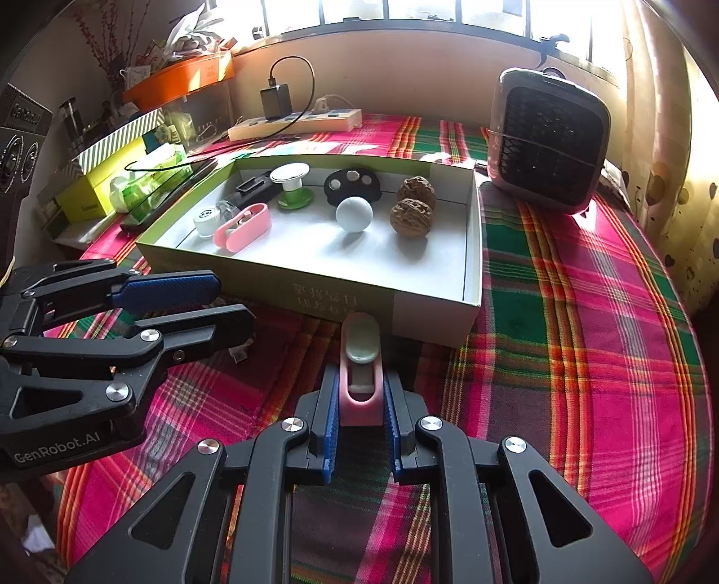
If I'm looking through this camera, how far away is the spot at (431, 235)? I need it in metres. It's 0.191 meters away.
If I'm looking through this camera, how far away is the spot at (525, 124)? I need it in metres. It's 0.170 meters away.
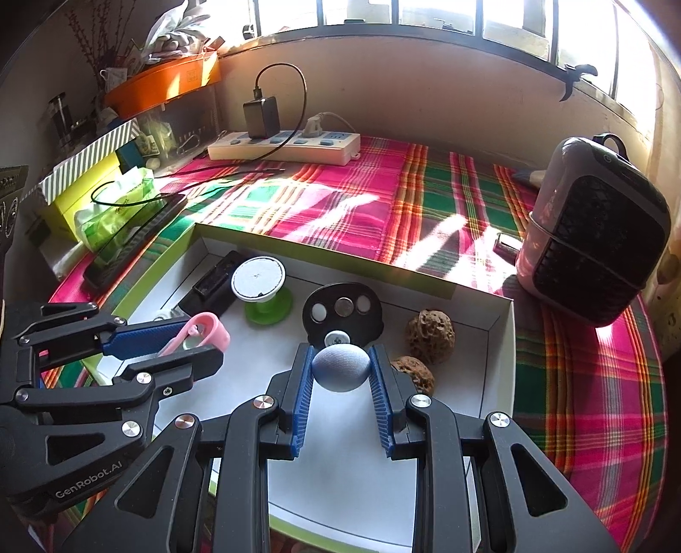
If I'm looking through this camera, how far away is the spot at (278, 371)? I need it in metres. It's 0.144 meters away.
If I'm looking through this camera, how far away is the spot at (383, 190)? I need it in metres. It's 0.280 meters away.
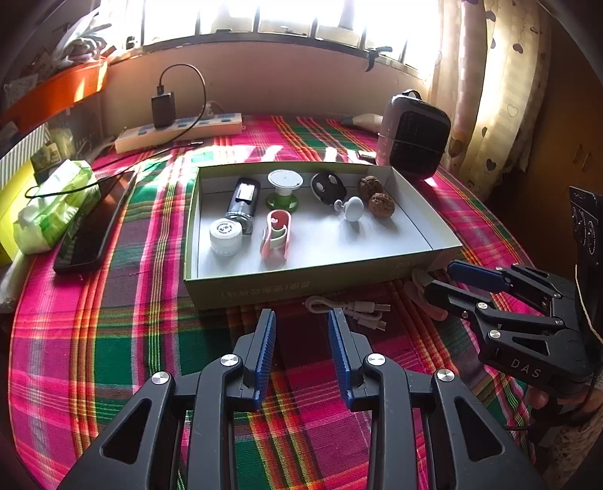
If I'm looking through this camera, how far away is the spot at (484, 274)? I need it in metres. It's 0.146 meters away.
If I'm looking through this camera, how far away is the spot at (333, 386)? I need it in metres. It's 0.130 meters away.
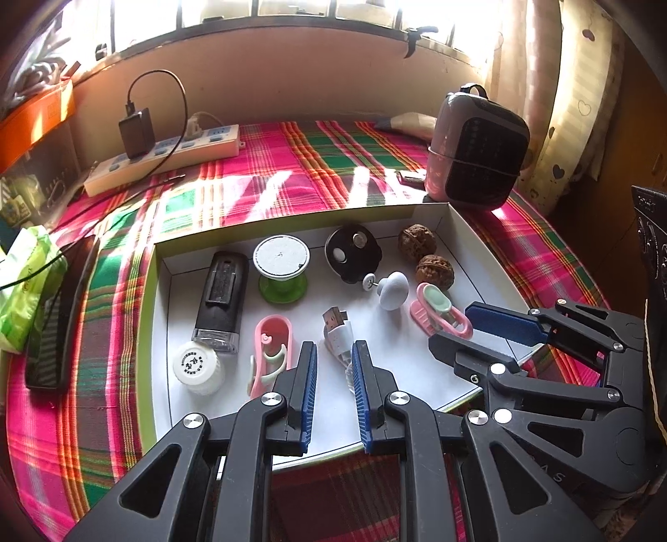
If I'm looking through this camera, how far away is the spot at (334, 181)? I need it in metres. It's 0.267 meters away.
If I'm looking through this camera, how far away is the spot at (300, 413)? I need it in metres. It's 0.072 meters away.
